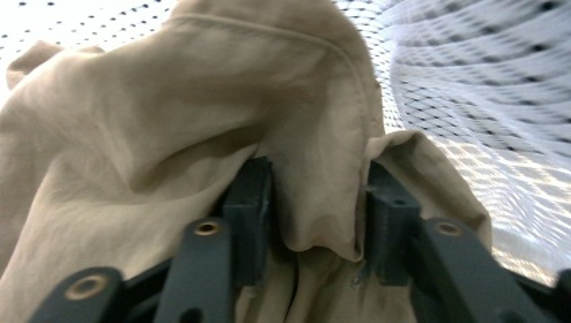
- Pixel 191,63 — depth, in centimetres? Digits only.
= 8.0
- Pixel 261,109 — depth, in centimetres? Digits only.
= 9.2
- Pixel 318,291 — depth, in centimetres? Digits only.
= 10.9
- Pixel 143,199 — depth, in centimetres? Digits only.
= 9.5
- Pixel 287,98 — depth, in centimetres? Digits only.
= 8.9
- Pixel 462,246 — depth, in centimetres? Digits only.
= 6.4
